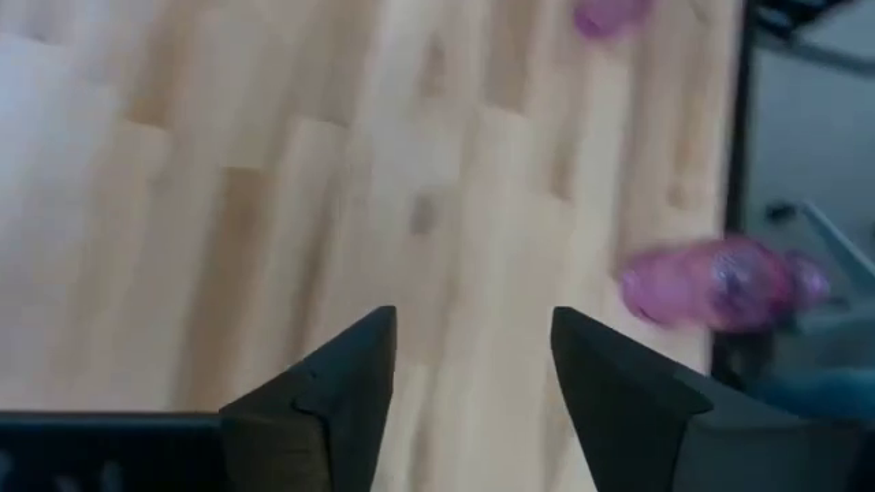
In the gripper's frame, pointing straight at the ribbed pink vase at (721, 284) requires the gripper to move down.
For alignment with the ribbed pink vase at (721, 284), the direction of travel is right.
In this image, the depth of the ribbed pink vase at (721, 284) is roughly 27 cm.
